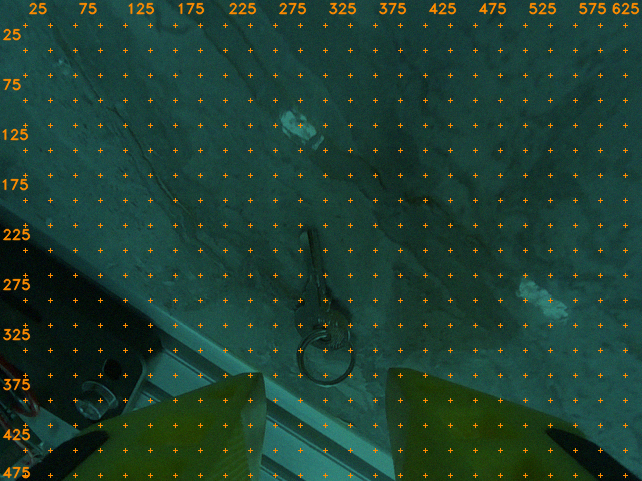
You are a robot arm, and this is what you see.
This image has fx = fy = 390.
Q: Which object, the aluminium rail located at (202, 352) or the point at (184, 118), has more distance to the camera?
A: The aluminium rail located at (202, 352).
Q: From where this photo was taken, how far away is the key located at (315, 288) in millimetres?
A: Approx. 98 mm.
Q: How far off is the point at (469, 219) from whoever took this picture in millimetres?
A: Approx. 79 mm.
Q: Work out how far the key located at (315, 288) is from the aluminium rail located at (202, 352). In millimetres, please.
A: Approx. 51 mm.
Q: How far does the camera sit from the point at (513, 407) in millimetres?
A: Approx. 71 mm.
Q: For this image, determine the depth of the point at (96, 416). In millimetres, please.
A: Approx. 136 mm.
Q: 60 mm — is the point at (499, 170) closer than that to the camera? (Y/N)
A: N.
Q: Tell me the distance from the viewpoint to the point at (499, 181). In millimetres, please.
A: Approx. 74 mm.
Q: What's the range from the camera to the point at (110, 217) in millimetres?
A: Approx. 106 mm.
